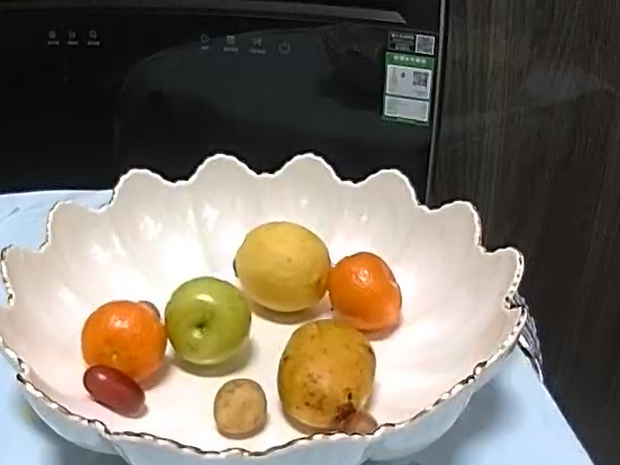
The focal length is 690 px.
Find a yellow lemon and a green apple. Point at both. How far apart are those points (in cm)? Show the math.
Yellow lemon: pixel (282, 265), depth ≈ 39.5 cm
Green apple: pixel (206, 319), depth ≈ 36.4 cm
Difference in the image plane ≈ 5.2 cm
Depth difference = 39.5 - 36.4 = 3.1 cm
Total distance = √(difference in the image plane² + depth difference²) = √(5.2² + 3.1²) = 6.1 cm
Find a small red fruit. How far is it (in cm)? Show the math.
Location: (114, 389)
Edges: (85, 372), (143, 410)
Size in the image = √((143 - 85)² + (410 - 372)²) = 69 px
Actual size ≈ 3.5 cm
Distance = focal length × actual size / size in the image = 690 × 3.5 / 69 = 35.0 cm
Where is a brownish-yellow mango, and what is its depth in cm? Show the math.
Location: (324, 375)
Edges: (279, 371), (373, 377)
Size in the image = √((373 - 279)² + (377 - 371)²) = 94 px
Actual size ≈ 4.6 cm
Distance = focal length × actual size / size in the image = 690 × 4.6 / 94 = 33.8 cm
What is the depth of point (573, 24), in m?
0.50
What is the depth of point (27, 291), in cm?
37.6
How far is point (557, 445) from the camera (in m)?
0.32
